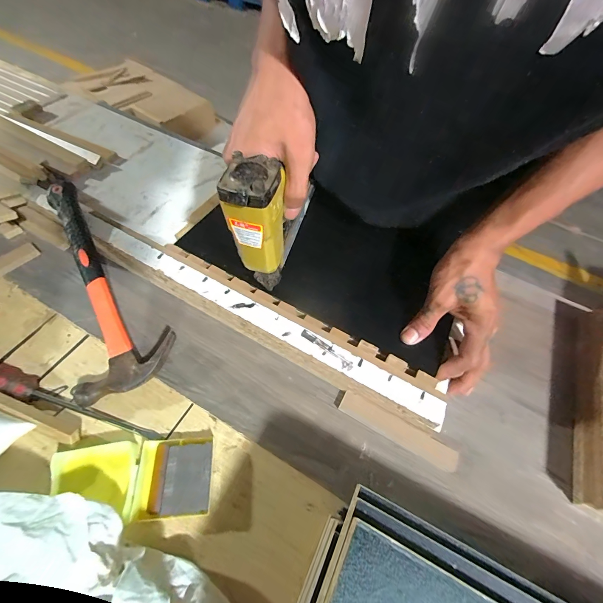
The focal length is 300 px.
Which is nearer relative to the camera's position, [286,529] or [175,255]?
[286,529]

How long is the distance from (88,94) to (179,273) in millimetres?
2012

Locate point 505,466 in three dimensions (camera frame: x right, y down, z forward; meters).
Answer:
(0.202, 0.163, 0.300)

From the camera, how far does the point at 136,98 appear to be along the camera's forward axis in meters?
1.678

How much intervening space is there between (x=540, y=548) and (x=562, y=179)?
0.320m

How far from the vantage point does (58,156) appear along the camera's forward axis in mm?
665

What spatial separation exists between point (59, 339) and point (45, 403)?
73mm

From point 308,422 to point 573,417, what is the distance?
0.290 metres

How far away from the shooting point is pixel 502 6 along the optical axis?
15.3cm

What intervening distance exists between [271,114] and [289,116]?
1.4 cm

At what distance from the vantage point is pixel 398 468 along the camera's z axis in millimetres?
294

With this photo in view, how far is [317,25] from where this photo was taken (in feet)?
0.643

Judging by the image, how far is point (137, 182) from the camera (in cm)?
45.8

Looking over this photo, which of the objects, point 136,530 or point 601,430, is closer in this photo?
point 136,530

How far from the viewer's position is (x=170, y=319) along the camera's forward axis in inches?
14.24

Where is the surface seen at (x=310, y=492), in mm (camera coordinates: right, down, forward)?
(8, 177, 281)

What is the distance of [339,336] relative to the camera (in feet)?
1.049

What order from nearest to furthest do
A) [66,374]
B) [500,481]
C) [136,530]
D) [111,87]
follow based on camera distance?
[136,530] → [500,481] → [66,374] → [111,87]

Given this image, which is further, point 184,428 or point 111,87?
point 111,87

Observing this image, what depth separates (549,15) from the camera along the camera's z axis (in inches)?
6.12

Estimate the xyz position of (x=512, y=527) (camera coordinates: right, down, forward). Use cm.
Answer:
(19.1, 20.5, 27.4)

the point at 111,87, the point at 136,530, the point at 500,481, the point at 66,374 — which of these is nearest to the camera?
the point at 136,530

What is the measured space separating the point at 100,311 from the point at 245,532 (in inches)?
10.25
